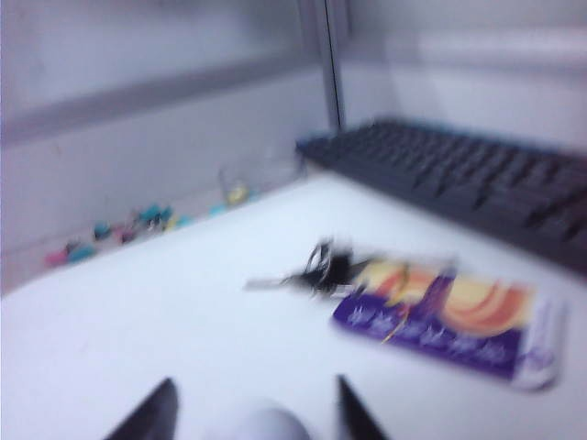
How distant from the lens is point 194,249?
0.35 meters

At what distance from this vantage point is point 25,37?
481 millimetres

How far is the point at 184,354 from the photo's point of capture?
0.802ft

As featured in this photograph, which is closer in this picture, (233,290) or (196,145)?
(233,290)

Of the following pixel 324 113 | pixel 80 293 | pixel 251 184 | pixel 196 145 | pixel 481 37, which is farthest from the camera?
pixel 324 113

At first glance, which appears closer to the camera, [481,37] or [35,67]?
[481,37]

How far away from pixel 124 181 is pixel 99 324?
33.5cm

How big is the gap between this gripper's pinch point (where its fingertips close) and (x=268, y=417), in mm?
117

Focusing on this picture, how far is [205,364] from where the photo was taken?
235mm

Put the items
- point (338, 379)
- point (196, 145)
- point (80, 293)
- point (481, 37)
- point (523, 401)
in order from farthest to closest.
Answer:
point (196, 145), point (481, 37), point (80, 293), point (338, 379), point (523, 401)

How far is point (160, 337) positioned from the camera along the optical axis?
0.859 ft

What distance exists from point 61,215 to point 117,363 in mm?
378

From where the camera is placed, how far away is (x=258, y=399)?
0.21 metres

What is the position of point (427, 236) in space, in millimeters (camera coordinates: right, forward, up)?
(96, 311, -14)

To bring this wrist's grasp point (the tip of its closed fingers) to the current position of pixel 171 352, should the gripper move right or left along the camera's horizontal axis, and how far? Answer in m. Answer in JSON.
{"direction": "left", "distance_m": 0.067}

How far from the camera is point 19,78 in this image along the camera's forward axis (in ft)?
1.61

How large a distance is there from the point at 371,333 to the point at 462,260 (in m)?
0.09

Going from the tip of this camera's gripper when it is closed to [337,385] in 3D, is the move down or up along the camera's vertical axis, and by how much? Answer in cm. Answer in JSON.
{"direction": "down", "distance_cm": 4.6}

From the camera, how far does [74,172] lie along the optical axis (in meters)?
0.55

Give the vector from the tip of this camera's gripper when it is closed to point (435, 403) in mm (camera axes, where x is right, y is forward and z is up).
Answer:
(71, 94, -47)

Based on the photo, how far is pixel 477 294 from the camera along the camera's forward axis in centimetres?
24.1

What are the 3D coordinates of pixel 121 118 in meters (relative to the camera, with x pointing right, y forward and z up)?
(-0.234, 0.554, 0.132)

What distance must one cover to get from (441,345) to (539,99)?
0.27m

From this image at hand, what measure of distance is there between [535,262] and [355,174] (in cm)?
18.2

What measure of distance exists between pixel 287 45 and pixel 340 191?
1.115ft

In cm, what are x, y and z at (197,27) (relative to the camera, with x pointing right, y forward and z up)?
(-13.8, 57.4, 26.1)

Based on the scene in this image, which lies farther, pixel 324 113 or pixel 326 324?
pixel 324 113
